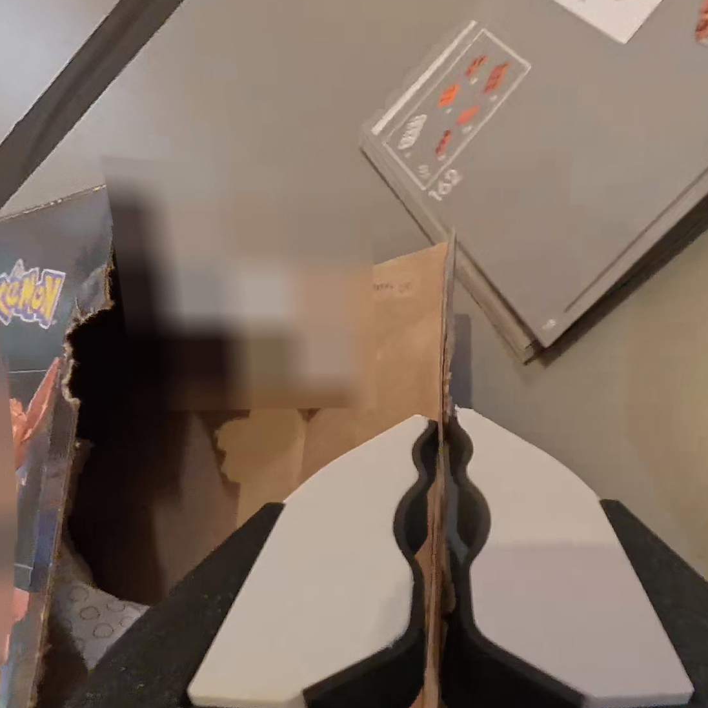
At what distance from the camera does point (313, 429) appear? (Unit: centimeters) Return JSON.
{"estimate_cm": 20.1}
Report the depth difference of point (192, 89) with respect to point (439, 616). (Unit: centimeters) Return JSON.
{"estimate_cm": 18.5}
Give the depth of point (661, 504) relative to the camera. (Unit: centimeters) Return JSON.
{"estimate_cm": 13.9}
Tell me if point (565, 191) is beyond 10 cm from the camera. Return JSON.
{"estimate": true}
Depth-wise, which is further back, point (70, 274) or point (245, 596)? Return JSON.
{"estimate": "point (70, 274)"}
